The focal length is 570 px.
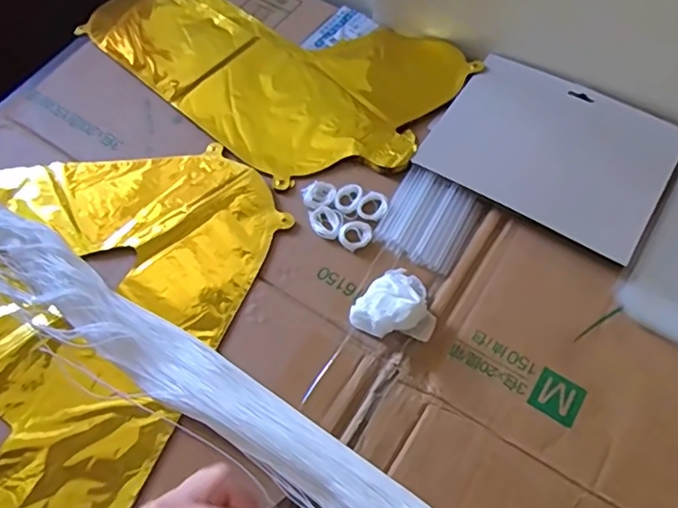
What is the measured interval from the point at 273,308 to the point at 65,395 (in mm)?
178

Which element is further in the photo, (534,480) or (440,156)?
(440,156)

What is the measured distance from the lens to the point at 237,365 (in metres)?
0.44

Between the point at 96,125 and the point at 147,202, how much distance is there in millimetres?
121

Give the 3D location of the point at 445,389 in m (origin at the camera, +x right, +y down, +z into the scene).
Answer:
(0.079, 0.101, 0.435)

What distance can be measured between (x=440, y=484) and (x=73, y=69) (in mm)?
546

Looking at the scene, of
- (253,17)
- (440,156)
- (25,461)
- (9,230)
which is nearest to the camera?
(25,461)

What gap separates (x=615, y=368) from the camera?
0.45 metres

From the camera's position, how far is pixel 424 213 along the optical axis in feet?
1.67

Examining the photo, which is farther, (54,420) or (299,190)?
(299,190)

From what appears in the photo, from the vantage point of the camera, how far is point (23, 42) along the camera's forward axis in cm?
100.1

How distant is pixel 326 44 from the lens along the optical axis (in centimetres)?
62.1

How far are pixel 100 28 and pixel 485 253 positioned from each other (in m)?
0.50

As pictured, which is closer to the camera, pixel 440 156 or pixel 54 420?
pixel 54 420

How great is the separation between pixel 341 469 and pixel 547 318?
20.3 cm

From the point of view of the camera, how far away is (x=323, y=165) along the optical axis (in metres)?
0.53

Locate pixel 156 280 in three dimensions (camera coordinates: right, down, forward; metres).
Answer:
(-0.153, 0.022, 0.469)

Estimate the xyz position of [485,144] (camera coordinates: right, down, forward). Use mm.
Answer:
(134, -101, 541)

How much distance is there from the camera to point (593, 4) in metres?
0.66

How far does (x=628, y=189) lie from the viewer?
514 mm

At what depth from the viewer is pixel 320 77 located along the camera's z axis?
1.929ft

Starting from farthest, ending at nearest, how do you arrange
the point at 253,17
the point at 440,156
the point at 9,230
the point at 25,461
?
the point at 253,17 → the point at 440,156 → the point at 9,230 → the point at 25,461

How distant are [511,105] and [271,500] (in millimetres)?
411
